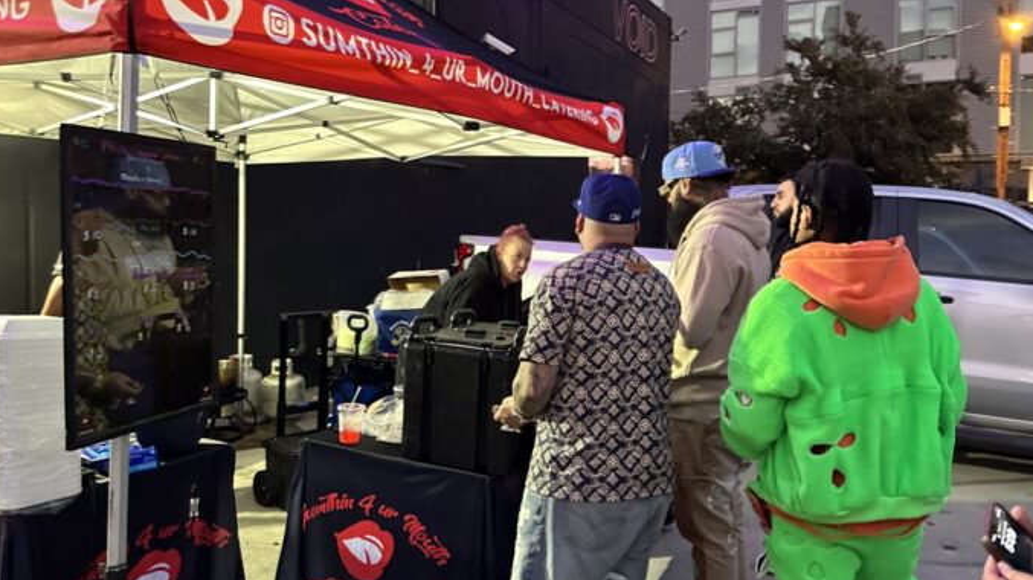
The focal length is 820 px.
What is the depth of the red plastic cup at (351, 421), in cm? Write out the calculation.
Edges: (352, 402), (352, 445)
True span ≈ 16.8 cm
Apparent span = 445 - 402 = 43 px
Depth = focal length * true span / apparent span = 820 * 16.8 / 43 = 320.4 cm
